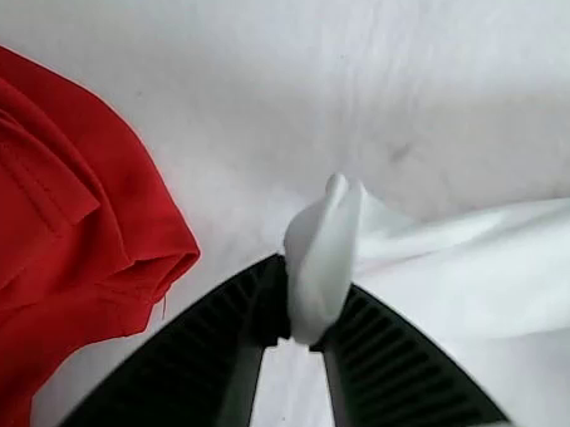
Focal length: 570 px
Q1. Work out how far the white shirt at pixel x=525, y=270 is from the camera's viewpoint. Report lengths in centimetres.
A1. It's 17.7 centimetres away.

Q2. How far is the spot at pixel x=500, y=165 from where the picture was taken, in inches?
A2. Estimated at 7.7 inches.

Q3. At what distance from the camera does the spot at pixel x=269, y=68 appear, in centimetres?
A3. Estimated at 20.3 centimetres.

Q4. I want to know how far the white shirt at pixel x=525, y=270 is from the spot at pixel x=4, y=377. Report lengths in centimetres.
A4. Around 17.6 centimetres, point to point.

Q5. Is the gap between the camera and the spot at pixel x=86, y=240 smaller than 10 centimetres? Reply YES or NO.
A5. NO

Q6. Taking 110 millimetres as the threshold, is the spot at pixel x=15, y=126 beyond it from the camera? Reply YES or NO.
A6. YES

